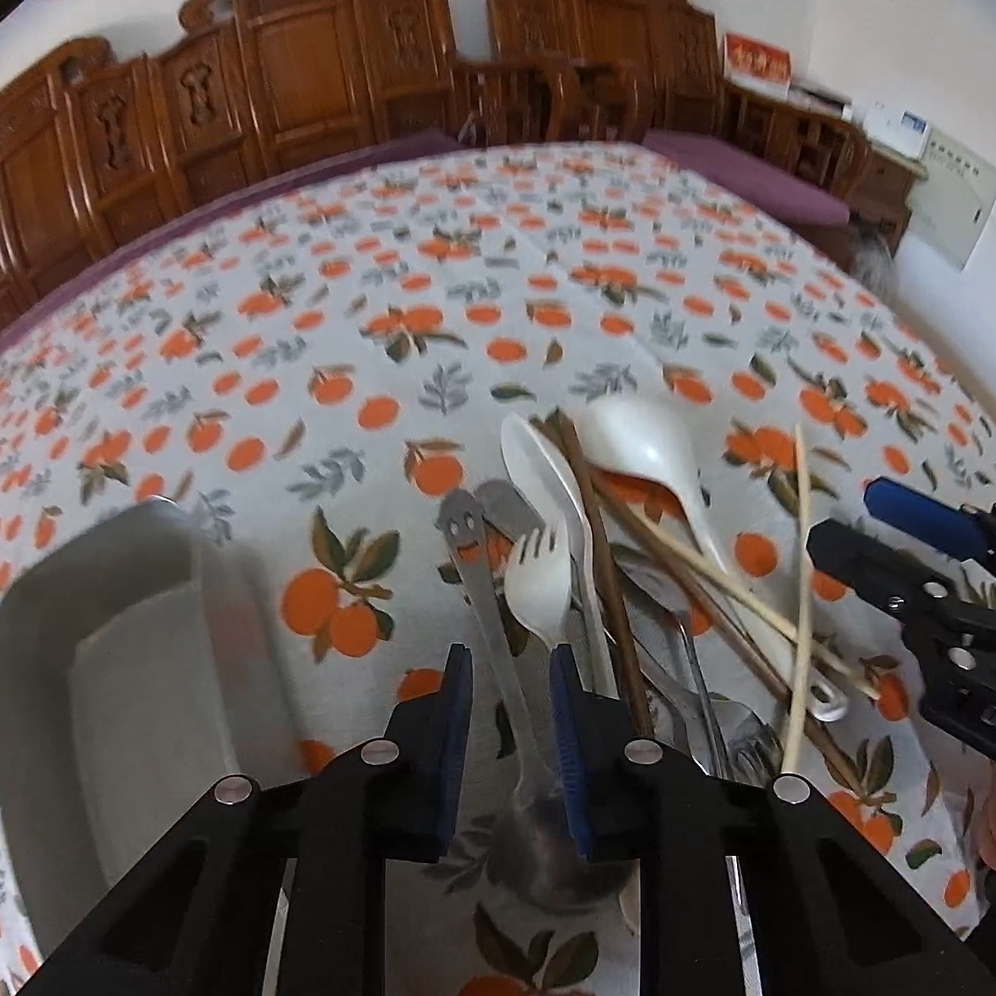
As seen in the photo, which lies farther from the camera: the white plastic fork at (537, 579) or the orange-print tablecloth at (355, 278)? orange-print tablecloth
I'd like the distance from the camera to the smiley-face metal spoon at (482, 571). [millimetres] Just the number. 183
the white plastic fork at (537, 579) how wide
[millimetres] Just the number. 24
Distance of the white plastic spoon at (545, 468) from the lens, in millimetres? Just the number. 184
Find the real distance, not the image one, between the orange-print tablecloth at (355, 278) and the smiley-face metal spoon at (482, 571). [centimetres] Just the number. 24.4
